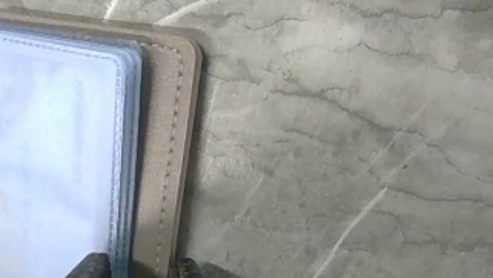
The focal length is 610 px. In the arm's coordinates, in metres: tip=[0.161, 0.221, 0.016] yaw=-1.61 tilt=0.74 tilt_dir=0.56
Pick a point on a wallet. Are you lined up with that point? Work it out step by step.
Wallet: pixel (149, 115)
Spot straight below the gripper: (156, 259)
Error right in the picture ≈ -0.002 m
Error up in the picture ≈ 0.036 m
Picture right, in the arm's axes = (cos(yaw), sin(yaw)) = (cos(-1.61), sin(-1.61)) = (-0.039, -0.999)
Picture up, in the arm's axes = (-sin(yaw), cos(yaw)) = (0.999, -0.039)
Move = error right × picture right + error up × picture up = -0.002 × (-0.039, -0.999) + 0.036 × (0.999, -0.039) = (0.036, 0.001) m
Target = tip + move = (0.161, 0.221) + (0.036, 0.001) = (0.197, 0.222) m
Length of the move = √(0.036² + 0.001²) = 0.036 m
Lined up (within 0.02 m)? 0.036 ≥ 0.02, so no
